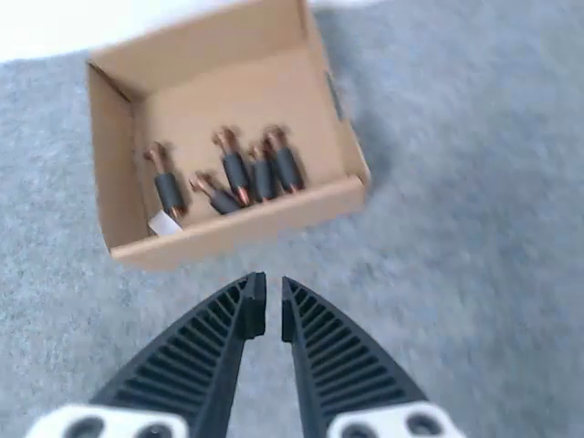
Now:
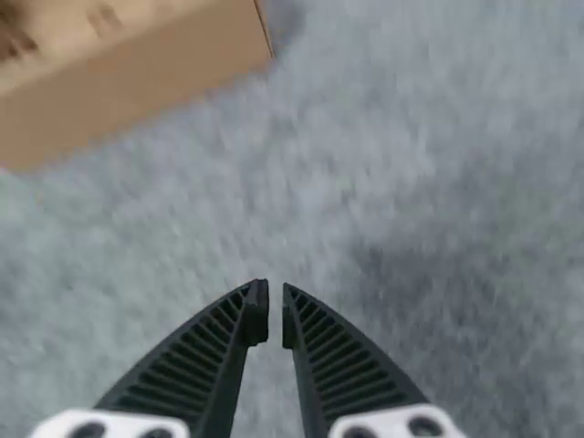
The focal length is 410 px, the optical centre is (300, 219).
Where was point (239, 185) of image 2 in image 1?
hidden
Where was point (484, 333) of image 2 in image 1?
out of view
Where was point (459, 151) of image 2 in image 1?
[499, 323]
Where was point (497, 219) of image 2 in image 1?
[518, 385]
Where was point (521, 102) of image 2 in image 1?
[552, 289]
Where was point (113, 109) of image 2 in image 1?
[239, 241]
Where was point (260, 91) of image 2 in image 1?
[350, 233]
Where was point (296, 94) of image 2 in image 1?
[378, 242]
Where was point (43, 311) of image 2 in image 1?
hidden
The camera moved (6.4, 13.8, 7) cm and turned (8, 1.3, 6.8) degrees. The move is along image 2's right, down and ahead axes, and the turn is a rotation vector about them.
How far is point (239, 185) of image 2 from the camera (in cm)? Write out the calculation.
Same point in image 1: hidden, so can't triangulate
Estimated depth ≈ 23.9 cm
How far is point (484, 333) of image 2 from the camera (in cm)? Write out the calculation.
Same point in image 1: out of view, so can't triangulate
Estimated depth ≈ 18.5 cm
